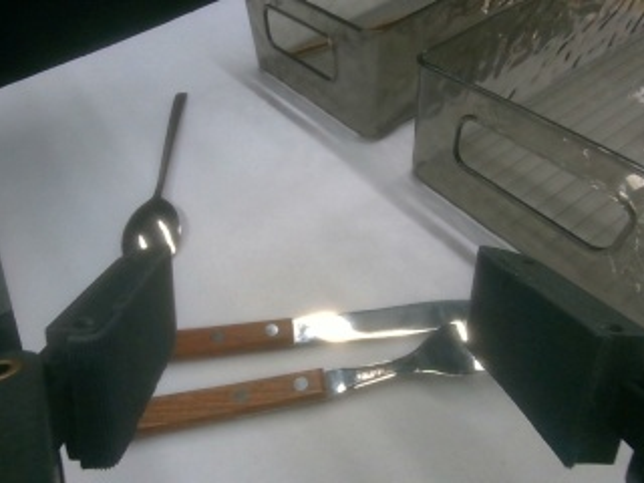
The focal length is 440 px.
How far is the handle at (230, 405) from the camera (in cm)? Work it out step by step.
Real span ≈ 1.3 cm
Edges: (227, 385), (233, 417)
Span in pixels = √((233 - 227)² + (417 - 385)²) = 33 px
Depth = focal length × real span / span in pixels = 440 × 1.3 / 33 = 17.3 cm
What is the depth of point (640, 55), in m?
0.308
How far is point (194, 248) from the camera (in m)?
0.259
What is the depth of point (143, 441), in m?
0.192
